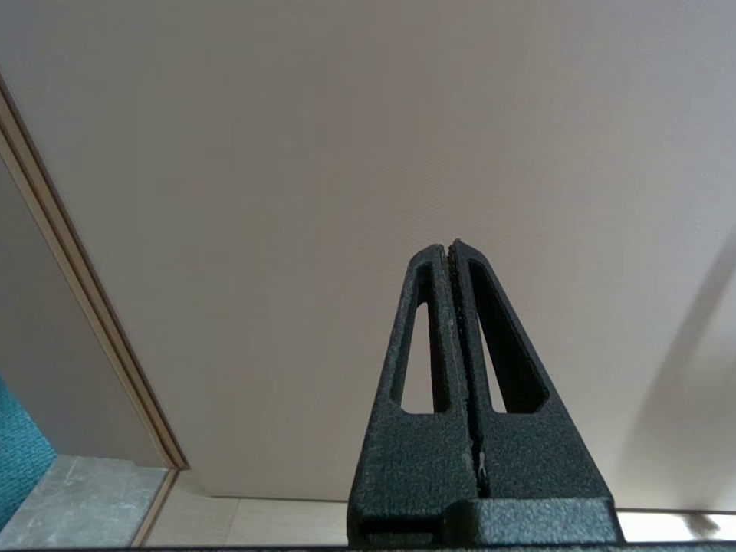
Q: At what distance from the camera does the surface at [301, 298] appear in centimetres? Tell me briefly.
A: Roughly 63.9 centimetres from the viewpoint.
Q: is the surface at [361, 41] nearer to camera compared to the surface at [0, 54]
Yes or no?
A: Yes
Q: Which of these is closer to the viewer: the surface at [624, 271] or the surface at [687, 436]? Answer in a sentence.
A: The surface at [624, 271] is in front.
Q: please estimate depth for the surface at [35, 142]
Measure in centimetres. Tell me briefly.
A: About 58.3 centimetres from the camera.
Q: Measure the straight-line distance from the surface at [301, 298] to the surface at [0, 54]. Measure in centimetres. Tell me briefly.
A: Somewhere around 39.2 centimetres.
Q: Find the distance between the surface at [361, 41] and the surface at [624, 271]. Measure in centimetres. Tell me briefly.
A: 37.0 centimetres or so.
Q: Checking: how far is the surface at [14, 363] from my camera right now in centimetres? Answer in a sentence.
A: I'd say 94.2 centimetres.
